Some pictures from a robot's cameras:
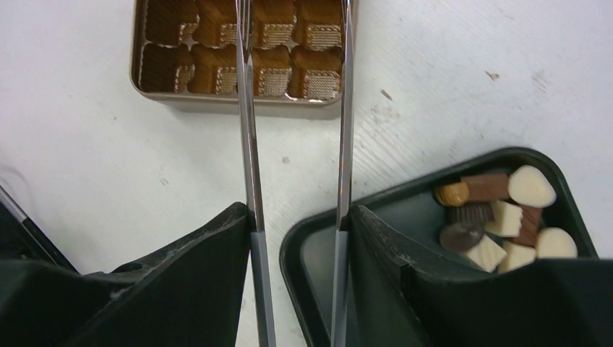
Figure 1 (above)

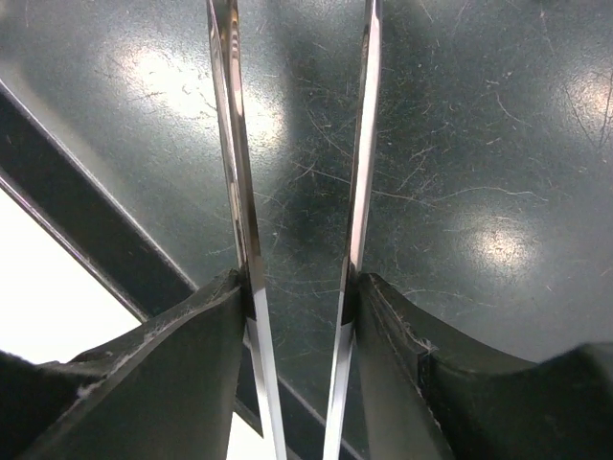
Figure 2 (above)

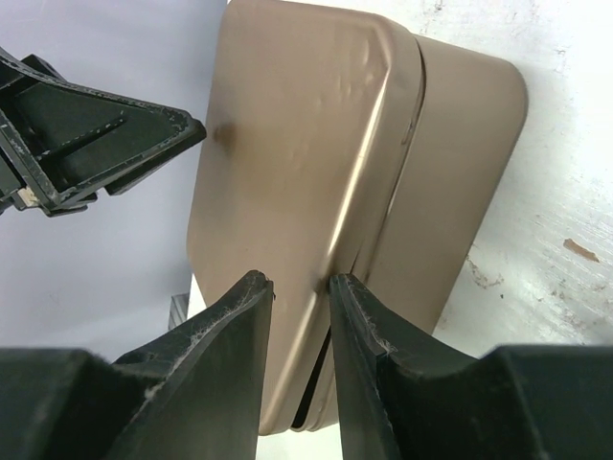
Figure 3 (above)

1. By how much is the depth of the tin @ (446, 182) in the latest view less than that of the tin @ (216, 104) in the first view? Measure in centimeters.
10.8
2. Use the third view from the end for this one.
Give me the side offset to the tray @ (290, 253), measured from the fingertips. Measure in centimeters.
0.9 left
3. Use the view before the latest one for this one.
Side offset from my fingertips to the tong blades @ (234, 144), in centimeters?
1.9 left
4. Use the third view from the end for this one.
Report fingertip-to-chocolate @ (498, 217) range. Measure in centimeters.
19.2
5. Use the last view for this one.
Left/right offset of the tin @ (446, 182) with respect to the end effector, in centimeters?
5.4 right
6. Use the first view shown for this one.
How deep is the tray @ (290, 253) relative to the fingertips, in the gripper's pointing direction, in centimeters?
4.4
